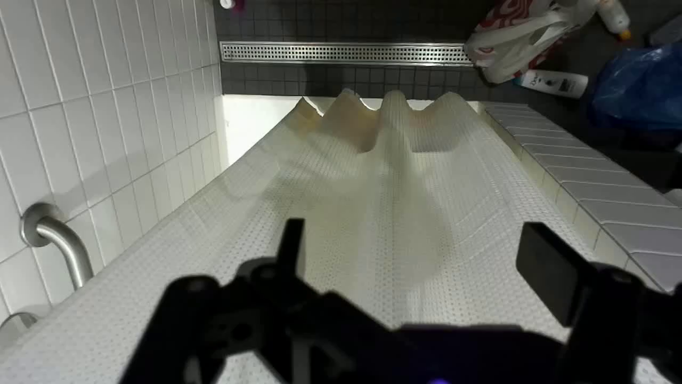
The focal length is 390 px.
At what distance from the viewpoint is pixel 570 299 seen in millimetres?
126

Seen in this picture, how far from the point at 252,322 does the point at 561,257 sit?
101 mm

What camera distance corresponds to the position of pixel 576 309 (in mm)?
123

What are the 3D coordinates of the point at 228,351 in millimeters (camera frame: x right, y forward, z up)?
(-33, 113, -46)

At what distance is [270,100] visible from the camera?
108.4cm

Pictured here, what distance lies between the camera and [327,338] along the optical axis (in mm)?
83

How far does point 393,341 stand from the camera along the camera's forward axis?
0.081 meters

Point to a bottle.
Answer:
(554, 83)

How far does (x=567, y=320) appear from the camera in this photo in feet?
0.416

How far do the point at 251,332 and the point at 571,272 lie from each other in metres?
0.101

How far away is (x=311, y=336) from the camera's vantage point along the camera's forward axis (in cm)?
8.7

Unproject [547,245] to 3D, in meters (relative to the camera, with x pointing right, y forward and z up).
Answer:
(0.072, 0.138, -0.018)

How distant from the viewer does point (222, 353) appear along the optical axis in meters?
0.111
